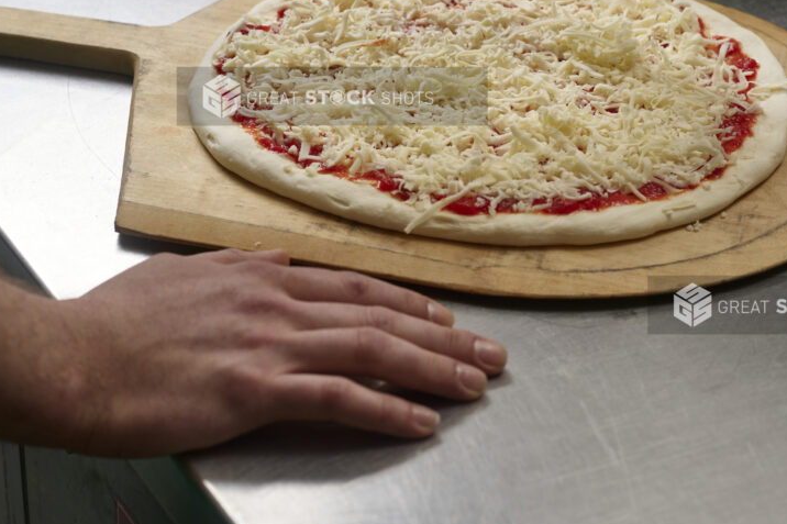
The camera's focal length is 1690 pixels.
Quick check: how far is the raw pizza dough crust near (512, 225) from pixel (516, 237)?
0.6 cm

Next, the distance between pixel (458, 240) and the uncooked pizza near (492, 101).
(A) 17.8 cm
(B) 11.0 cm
(B) 11.0 cm

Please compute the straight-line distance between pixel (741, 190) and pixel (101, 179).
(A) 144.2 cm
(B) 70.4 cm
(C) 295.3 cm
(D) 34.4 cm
(D) 34.4 cm

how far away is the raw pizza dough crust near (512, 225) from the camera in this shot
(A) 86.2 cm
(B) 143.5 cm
(A) 86.2 cm

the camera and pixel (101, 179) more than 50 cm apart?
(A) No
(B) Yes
(B) Yes

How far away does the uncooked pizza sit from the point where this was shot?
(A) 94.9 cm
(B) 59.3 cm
(A) 94.9 cm

